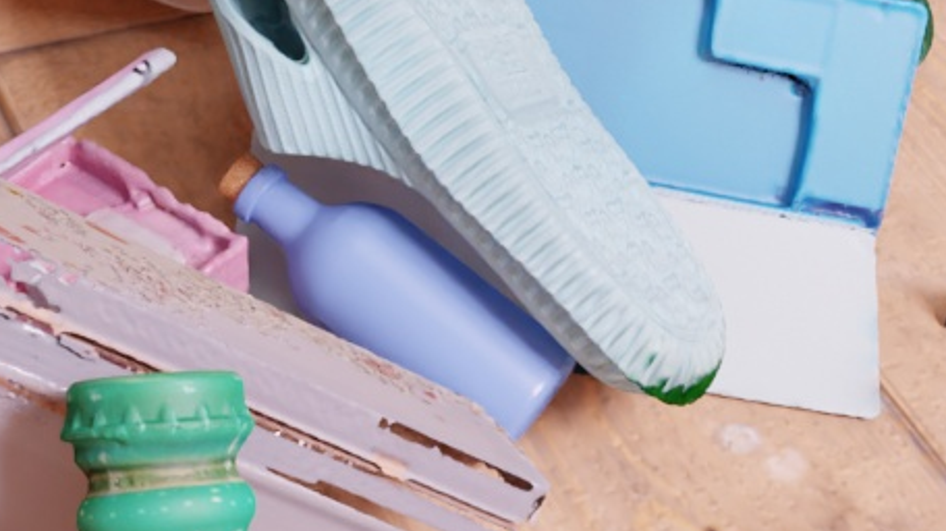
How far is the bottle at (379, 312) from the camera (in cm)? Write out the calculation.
Endpoints: (221, 187), (565, 382)
Actual size ≈ 13.1 cm
Apparent size = √((565 − 221)² + (382 − 187)²) = 395 px
Focal length ≈ 1900 px
Depth = focal length × actual size / apparent size = 1900 × 13.1 / 395 = 63.0 cm
